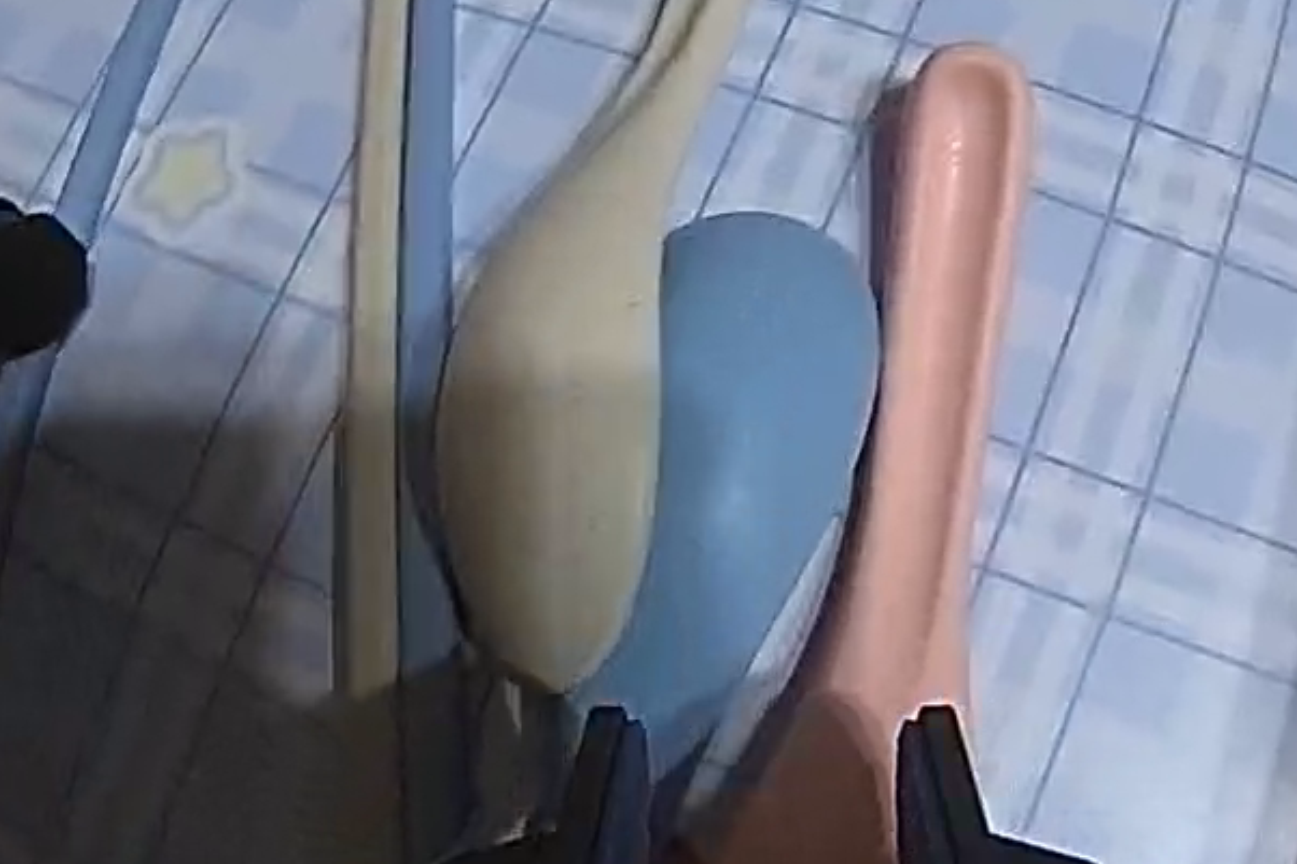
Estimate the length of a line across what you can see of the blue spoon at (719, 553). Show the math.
Real size ≈ 7.2 cm
Edges: (670, 788), (790, 221)
Size in pixels = √((790 - 670)² + (788 - 221)²) = 580 px
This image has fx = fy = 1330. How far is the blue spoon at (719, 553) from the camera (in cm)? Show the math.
Depth = focal length × real size / size in pixels = 1330 × 7.2 / 580 = 16.5 cm
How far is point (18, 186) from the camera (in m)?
0.185
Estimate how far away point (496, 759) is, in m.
0.158
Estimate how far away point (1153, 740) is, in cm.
15.4
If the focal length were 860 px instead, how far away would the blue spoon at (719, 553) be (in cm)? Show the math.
Depth = focal length × real size / size in pixels = 860 × 7.2 / 580 = 10.7 cm
